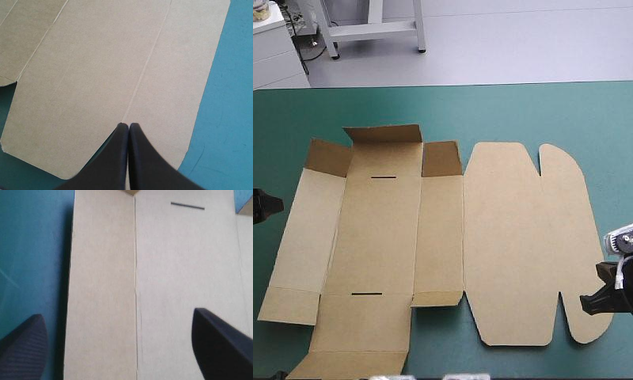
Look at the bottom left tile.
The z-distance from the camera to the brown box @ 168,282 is 0.34 meters.
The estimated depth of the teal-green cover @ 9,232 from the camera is 0.27 meters.
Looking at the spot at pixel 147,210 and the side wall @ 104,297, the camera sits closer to the side wall @ 104,297.
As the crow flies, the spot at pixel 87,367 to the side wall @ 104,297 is 0.08 meters.
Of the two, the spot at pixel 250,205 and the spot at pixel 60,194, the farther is the spot at pixel 250,205.
